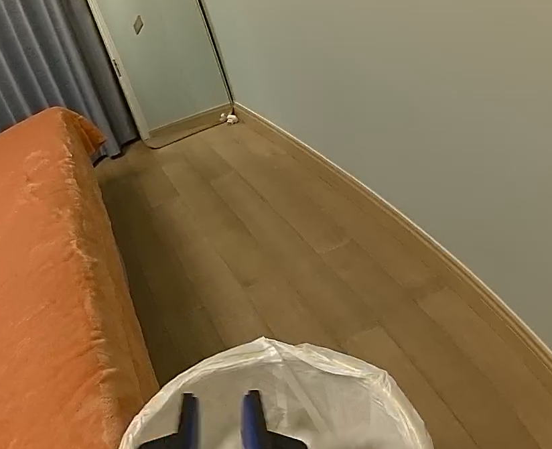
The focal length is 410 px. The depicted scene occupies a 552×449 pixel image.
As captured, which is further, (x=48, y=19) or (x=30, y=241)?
(x=48, y=19)

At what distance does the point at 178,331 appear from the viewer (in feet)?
3.449

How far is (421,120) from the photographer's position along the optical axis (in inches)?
37.83

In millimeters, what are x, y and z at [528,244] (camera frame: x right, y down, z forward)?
(543, 15, 773)

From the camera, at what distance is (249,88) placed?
6.046 ft

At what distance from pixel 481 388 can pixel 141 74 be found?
1.874 meters

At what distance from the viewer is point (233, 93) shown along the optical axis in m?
2.051

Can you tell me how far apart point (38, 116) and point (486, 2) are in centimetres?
138.3

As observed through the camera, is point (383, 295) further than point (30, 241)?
Yes

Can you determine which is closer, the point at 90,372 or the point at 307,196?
the point at 90,372

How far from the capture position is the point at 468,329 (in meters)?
0.937

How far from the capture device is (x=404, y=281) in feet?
3.576

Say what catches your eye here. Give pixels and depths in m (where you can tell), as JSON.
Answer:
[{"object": "pale green wall", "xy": [516, 89], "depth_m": 0.661}, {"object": "wood-plank floor", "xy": [283, 256], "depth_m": 1.229}, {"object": "leaning mirror", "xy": [148, 8]}]

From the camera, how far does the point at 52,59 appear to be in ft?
5.302

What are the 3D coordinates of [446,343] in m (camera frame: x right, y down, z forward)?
(0.419, 0.266, 0.916)

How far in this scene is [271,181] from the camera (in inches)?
61.42

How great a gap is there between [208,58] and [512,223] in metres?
1.659

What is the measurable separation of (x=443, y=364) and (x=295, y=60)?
105.6 cm
